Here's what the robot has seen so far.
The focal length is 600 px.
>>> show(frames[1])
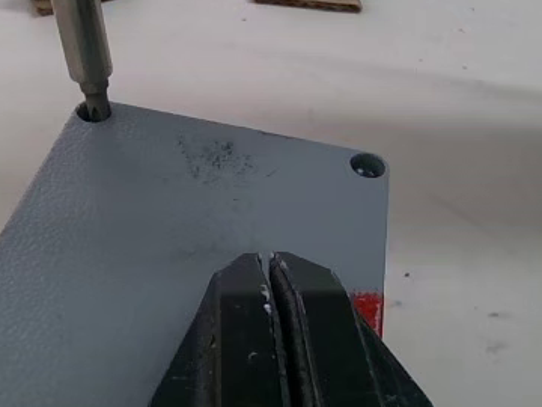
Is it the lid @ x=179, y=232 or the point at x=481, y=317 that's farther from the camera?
the point at x=481, y=317
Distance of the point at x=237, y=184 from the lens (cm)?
about 12.4 cm
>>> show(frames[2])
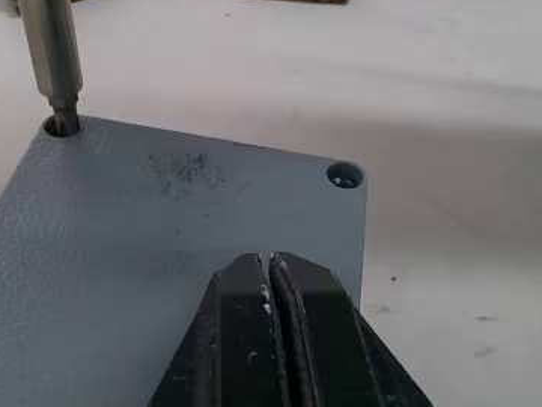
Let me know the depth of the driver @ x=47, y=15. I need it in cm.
about 10.6 cm
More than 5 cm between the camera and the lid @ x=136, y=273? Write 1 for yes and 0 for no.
1
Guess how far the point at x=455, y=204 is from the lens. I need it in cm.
about 20.4 cm
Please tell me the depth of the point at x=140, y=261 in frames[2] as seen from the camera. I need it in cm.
about 10.7 cm
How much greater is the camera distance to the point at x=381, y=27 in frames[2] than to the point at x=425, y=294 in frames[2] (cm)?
about 9.1 cm
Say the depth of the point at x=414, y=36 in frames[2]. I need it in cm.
about 26.7 cm
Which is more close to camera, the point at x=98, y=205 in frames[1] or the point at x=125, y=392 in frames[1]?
the point at x=125, y=392 in frames[1]
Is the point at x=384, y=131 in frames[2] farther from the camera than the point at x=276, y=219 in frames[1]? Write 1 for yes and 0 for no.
1
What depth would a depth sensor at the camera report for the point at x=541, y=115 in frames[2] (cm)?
about 24.3 cm
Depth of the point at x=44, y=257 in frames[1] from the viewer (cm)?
about 10.4 cm
